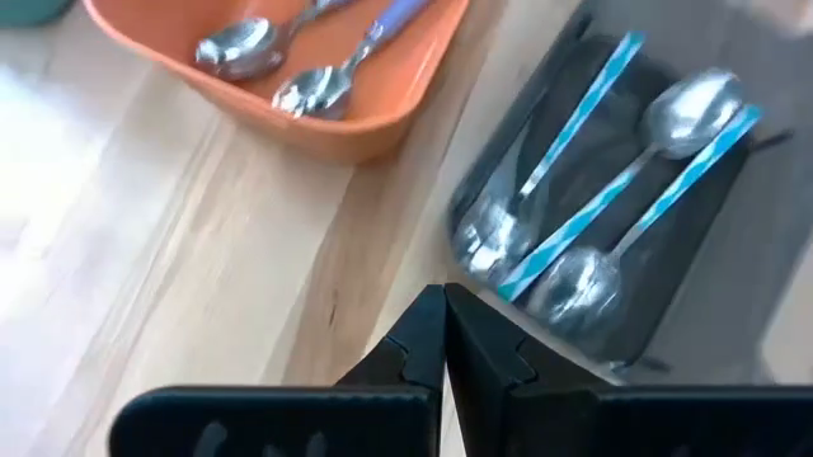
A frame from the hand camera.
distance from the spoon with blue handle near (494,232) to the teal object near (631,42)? ~15.0 cm
